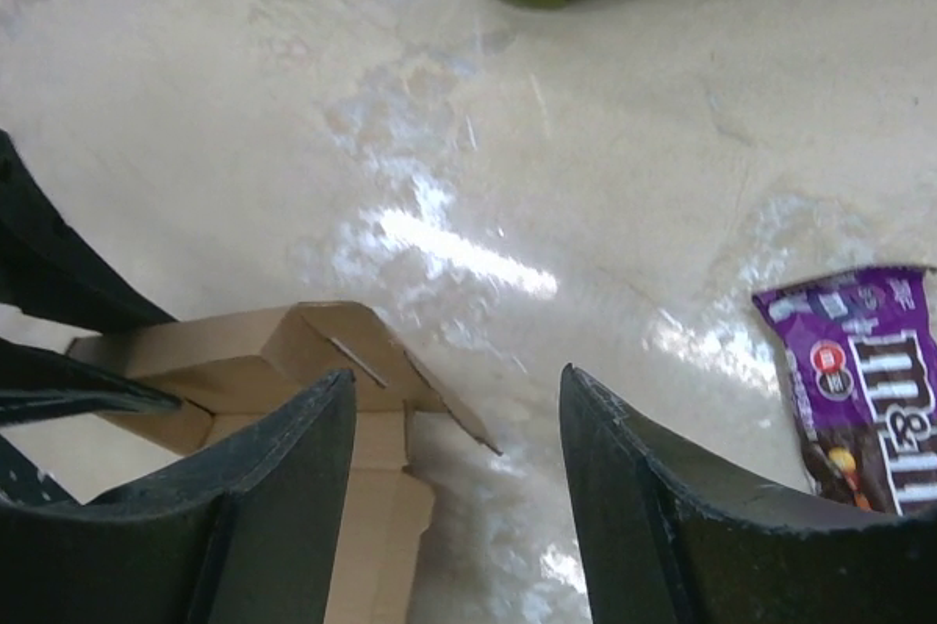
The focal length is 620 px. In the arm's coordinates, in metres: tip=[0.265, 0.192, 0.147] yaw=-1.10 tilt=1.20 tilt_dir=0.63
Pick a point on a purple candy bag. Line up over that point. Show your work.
Purple candy bag: at (865, 365)
Going straight down, the gripper lands at: (567, 427)
Gap right in the picture ~ 0.110 m
Gap up in the picture ~ 0.016 m
Picture right, in the arm's axes = (cos(yaw), sin(yaw)) = (cos(-1.10), sin(-1.10)) = (0.454, -0.891)
Picture up, in the arm's axes = (-sin(yaw), cos(yaw)) = (0.891, 0.454)
Move = gap right * picture right + gap up * picture up = 0.110 * (0.454, -0.891) + 0.016 * (0.891, 0.454) = (0.064, -0.091) m
Goal = tip + move = (0.265, 0.192) + (0.064, -0.091) = (0.329, 0.101) m
Distance to move = sqrt(0.064**2 + (-0.091)**2) = 0.111 m
Lined up to begin with (within 0.02 m)? 0.111 >= 0.02, so no
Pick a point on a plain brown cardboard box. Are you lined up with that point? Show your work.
Plain brown cardboard box: at (233, 368)
Going straight down, the gripper lands at: (567, 427)
Gap right in the picture ~ -0.092 m
Gap up in the picture ~ 0.013 m
Picture right, in the arm's axes = (cos(yaw), sin(yaw)) = (cos(-1.10), sin(-1.10)) = (0.454, -0.891)
Picture up, in the arm's axes = (-sin(yaw), cos(yaw)) = (0.891, 0.454)
Move = gap right * picture right + gap up * picture up = -0.092 * (0.454, -0.891) + 0.013 * (0.891, 0.454) = (-0.030, 0.088) m
Goal = tip + move = (0.265, 0.192) + (-0.030, 0.088) = (0.235, 0.280) m
Distance to move = sqrt((-0.030)**2 + 0.088**2) = 0.093 m
Lined up (within 0.02 m)? 0.093 >= 0.02, so no
